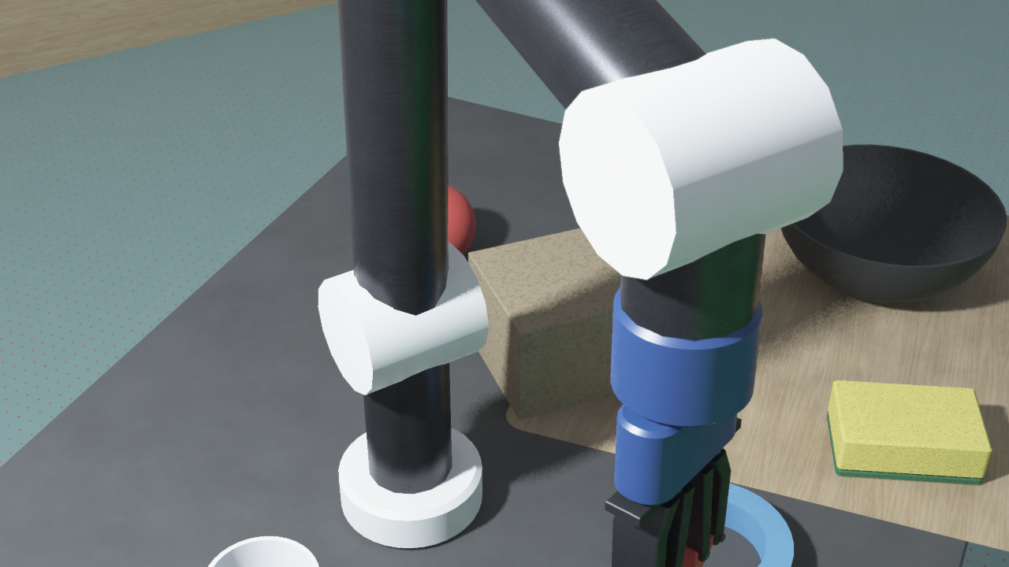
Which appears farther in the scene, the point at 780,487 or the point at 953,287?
the point at 953,287

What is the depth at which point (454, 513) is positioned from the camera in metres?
0.925

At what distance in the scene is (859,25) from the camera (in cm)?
355.5

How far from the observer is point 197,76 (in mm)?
3307

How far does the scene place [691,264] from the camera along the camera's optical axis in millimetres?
537

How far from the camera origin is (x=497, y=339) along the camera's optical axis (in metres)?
1.048

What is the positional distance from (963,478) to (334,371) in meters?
0.490

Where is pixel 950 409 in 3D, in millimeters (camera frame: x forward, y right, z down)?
(997, 331, 94)

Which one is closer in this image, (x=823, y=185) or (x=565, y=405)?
(x=823, y=185)

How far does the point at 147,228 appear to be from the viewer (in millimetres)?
2771

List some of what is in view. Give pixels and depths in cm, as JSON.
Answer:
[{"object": "sponge", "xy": [907, 432], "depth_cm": 97.7}]

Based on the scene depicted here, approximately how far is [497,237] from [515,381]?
0.804 feet

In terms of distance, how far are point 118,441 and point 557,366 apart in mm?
338

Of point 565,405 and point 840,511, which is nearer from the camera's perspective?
point 840,511

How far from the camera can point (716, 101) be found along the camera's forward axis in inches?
20.00

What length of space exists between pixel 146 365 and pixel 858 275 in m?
0.585

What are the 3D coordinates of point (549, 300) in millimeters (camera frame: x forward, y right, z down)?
(1021, 34, 13)

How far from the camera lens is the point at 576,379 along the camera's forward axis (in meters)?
1.037
